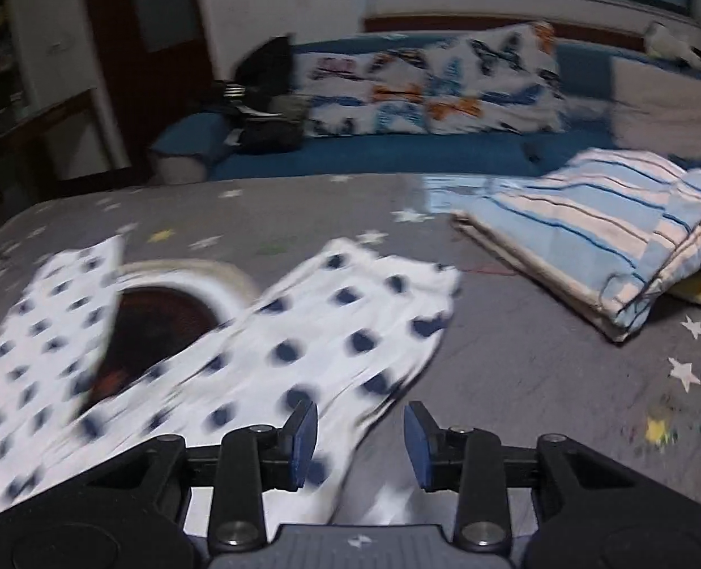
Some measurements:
Query: camera to point (281, 199) distance pls
(Unit: inches) No need to be exact.
Result: 19 inches
Query: Tell me the distance from the viewpoint to the folded striped cloth at (609, 234). (Unit: inches) No need to be exact.
Result: 11 inches
Query: Camera-to-point (205, 106) range, in inches? No need to be exact.
Result: 61 inches
Query: Which is nearer to the camera, would you say: point (88, 170) or point (676, 466)?
Result: point (676, 466)
Query: Check whether the distance from the camera to point (493, 310) exceeds 20 inches. (Y/N)
Result: N
